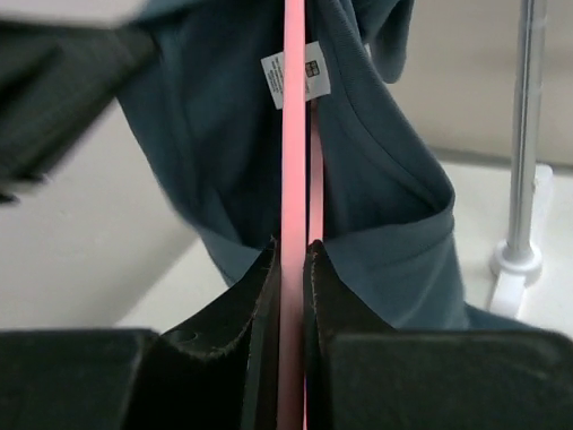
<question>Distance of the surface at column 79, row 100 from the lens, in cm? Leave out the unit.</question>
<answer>17.9</answer>
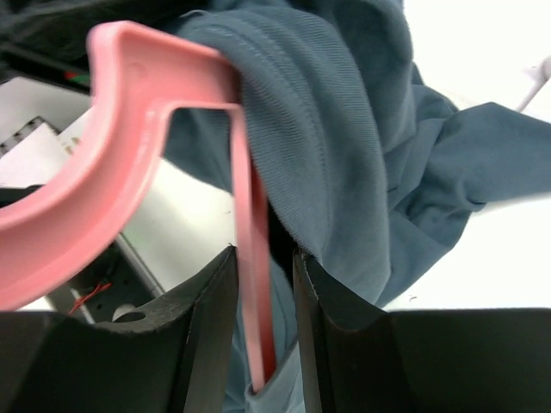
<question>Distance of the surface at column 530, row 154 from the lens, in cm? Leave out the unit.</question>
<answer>30.8</answer>
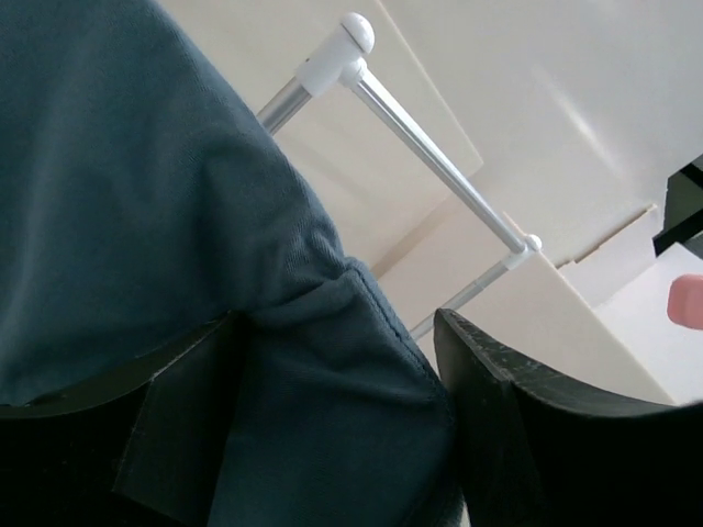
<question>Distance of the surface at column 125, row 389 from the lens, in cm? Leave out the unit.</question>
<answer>7.9</answer>
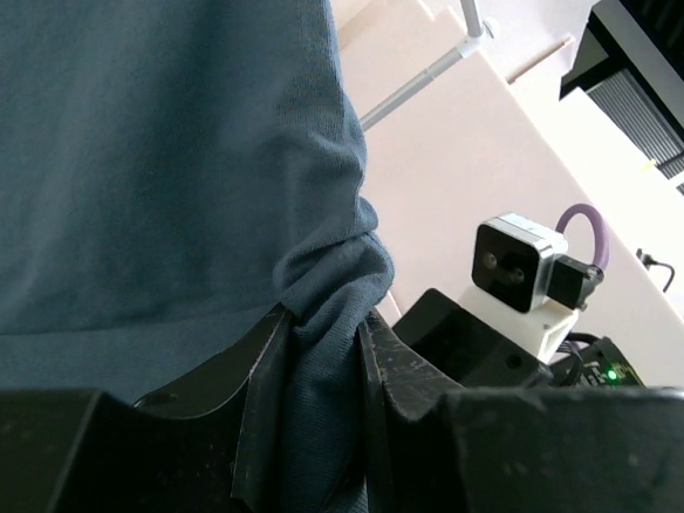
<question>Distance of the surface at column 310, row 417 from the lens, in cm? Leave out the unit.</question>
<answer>11.3</answer>
